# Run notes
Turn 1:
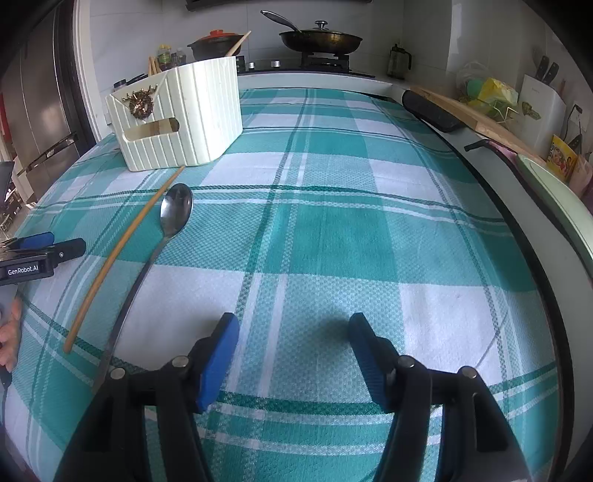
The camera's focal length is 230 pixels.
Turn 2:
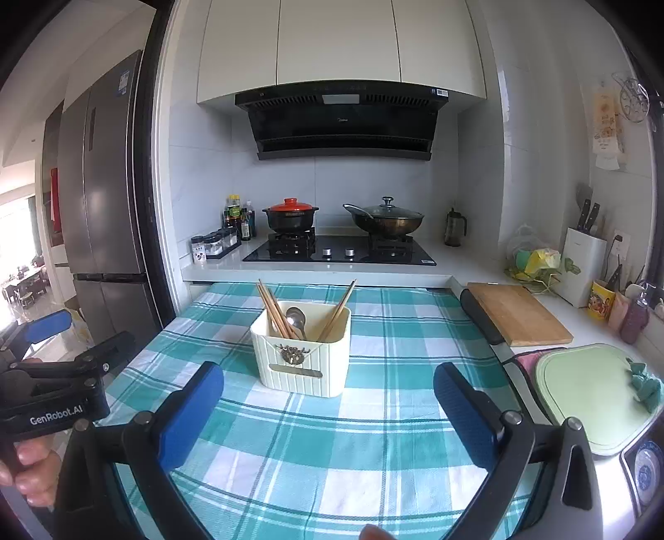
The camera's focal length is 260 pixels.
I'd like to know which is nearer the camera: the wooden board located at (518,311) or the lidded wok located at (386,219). the wooden board
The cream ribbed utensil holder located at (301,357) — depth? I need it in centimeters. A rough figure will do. about 40 cm
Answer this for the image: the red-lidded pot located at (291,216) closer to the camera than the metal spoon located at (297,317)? no
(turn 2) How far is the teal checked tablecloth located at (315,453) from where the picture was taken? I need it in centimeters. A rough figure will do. about 32 cm
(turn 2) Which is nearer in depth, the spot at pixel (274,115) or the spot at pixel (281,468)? the spot at pixel (281,468)
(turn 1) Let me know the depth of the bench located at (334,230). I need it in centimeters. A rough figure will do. about 17 cm
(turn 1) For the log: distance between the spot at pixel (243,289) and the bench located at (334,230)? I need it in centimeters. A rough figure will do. about 8 cm
